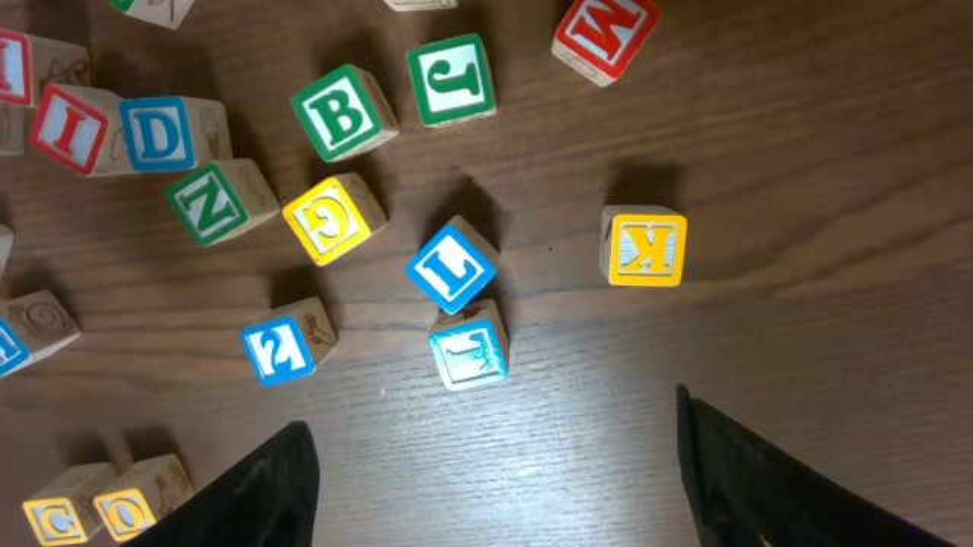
Operator: Coming at the yellow block @ 336,215 from the side nearest the gripper: is that from the right or left in the image?
Options: right | left
Robot: right
Operator: Would the blue block @ 278,351 mostly fit inside a crop of the image's right half?
Options: no | yes
Robot: no
Operator: Would the blue block @ 278,351 get closer to the centre if the camera's view shifted right?
Options: no | yes
Robot: no
Operator: With the picture turned half a revolution, where would the gripper lie relative to the yellow block @ 336,215, right or left?
Options: right | left
Robot: left
